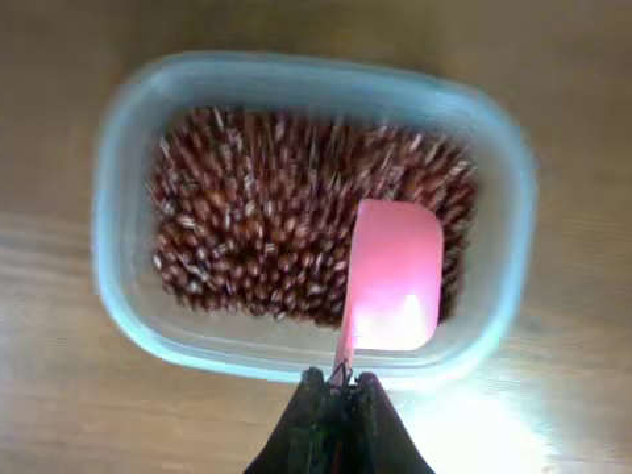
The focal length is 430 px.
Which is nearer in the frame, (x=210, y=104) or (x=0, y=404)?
(x=210, y=104)

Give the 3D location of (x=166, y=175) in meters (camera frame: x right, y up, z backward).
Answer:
(-0.061, 0.025, -0.180)

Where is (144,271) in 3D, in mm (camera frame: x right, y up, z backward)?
(-69, -14, -179)

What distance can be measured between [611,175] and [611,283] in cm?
6.1

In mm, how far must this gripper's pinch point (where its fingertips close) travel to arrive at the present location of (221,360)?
88

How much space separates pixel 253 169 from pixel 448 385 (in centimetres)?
16.4

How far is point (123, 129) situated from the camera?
16.0cm

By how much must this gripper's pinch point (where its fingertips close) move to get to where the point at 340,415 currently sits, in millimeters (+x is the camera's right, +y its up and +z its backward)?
(-3, 5, 23)

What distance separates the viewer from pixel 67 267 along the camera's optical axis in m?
0.245

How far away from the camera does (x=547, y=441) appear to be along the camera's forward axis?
242 millimetres

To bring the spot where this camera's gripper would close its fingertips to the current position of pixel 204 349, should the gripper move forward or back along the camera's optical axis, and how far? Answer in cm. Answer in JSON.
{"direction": "forward", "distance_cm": 7.9}

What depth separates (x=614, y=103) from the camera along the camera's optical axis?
22.2 centimetres

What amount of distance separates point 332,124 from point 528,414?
0.201 meters

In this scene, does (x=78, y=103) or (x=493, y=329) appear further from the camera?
(x=78, y=103)

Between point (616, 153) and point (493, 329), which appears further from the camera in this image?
point (616, 153)

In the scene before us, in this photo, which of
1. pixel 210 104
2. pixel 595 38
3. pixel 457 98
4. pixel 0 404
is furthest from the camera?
pixel 0 404

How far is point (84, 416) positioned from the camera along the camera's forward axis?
0.834ft

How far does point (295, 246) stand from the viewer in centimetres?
19.0

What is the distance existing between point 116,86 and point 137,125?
0.091m

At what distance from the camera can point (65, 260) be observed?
24.5 centimetres

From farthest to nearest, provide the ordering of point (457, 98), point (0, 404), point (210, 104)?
point (0, 404), point (210, 104), point (457, 98)

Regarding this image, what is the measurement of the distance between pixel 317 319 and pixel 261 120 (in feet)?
0.299

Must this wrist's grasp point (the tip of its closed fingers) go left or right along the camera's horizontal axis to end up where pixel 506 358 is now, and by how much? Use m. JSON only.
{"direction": "right", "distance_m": 0.103}

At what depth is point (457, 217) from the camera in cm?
18.5

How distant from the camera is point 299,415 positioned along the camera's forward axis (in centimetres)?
7.1

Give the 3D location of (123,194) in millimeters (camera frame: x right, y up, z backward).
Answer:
(-72, 16, -166)

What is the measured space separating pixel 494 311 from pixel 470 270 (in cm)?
2.4
